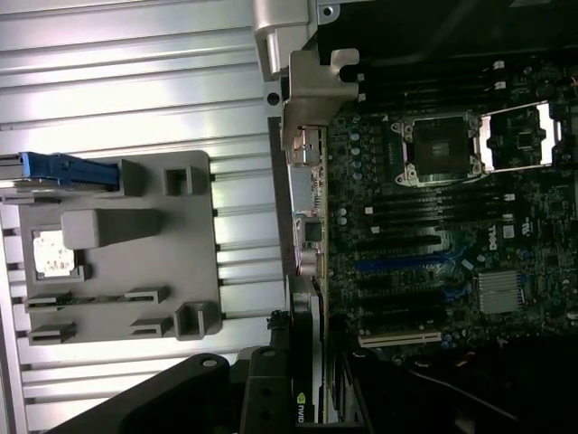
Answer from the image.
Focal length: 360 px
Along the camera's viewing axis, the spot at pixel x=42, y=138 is 0.40 m out.
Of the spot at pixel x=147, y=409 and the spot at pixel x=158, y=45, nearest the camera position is the spot at pixel x=147, y=409.
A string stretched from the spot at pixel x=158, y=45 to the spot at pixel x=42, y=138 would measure 0.17 m.
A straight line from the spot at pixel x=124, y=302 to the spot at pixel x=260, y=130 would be 0.24 m long.
